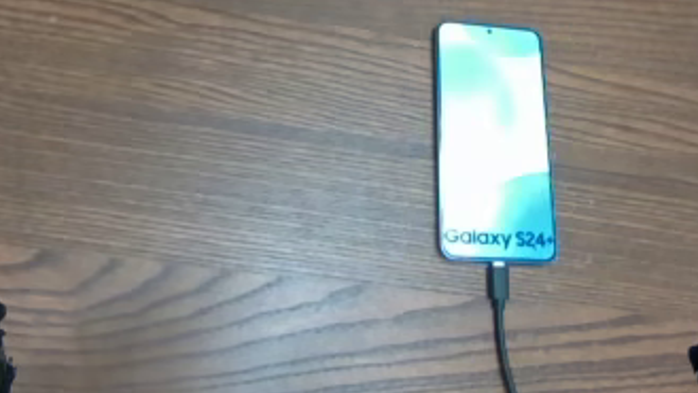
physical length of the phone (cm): 16
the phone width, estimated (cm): 8
